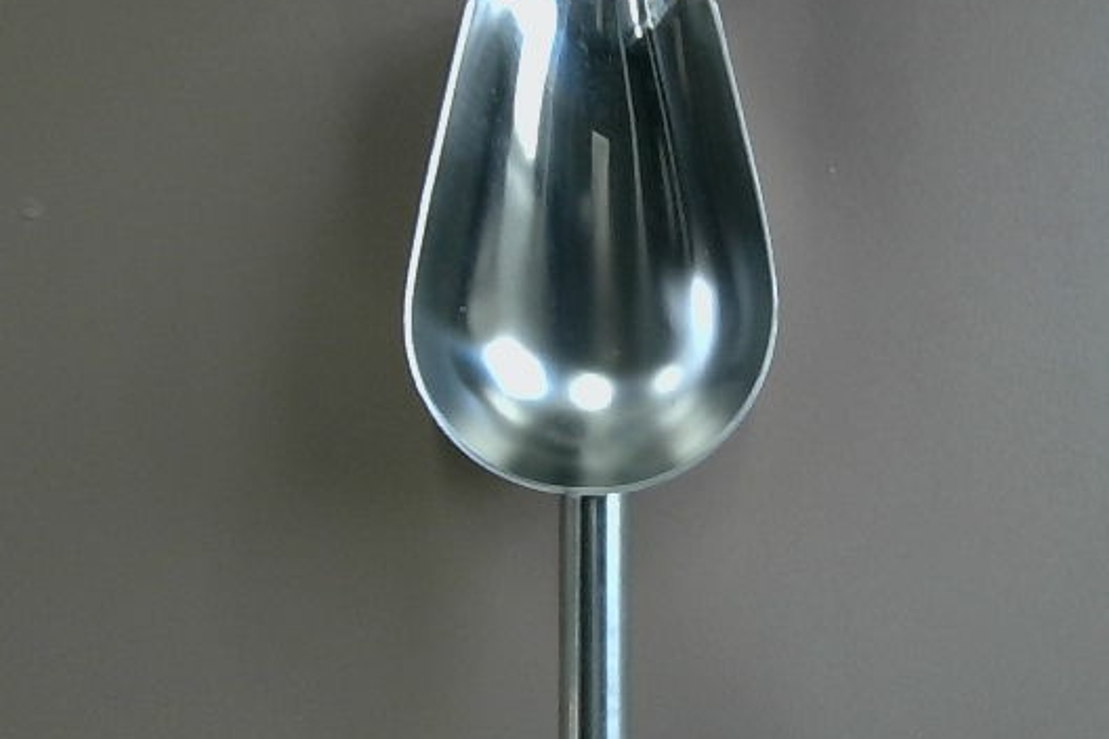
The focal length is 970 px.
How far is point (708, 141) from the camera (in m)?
0.266
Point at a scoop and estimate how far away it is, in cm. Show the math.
Position in the image: (593, 301)
Opposite edges: (421, 394), (755, 394)
Size in the image = 755 − 421 = 334 px
Real size ≈ 8.8 cm
Depth = focal length × real size ÷ size in the image = 970 × 8.8 ÷ 334 = 25.6 cm
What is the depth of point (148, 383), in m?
0.295
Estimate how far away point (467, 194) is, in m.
0.267
